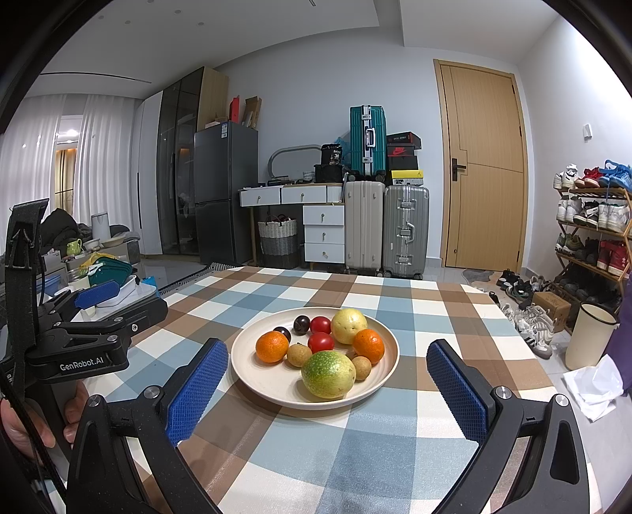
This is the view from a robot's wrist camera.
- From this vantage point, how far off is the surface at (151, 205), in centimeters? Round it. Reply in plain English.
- From where the picture was taken, the surface at (151, 205) is about 244 cm away.
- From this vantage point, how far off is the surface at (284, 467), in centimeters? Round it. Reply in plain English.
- From where the picture was taken, the surface at (284, 467) is about 14 cm away.
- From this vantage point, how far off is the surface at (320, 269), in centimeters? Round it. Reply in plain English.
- From where the picture was taken, the surface at (320, 269) is about 208 cm away.
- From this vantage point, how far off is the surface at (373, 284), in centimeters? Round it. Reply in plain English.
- From where the picture was taken, the surface at (373, 284) is about 54 cm away.
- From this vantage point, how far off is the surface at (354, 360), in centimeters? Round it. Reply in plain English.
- From where the picture was taken, the surface at (354, 360) is about 25 cm away.
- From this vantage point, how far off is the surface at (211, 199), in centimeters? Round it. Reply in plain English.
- From where the picture was taken, the surface at (211, 199) is about 207 cm away.
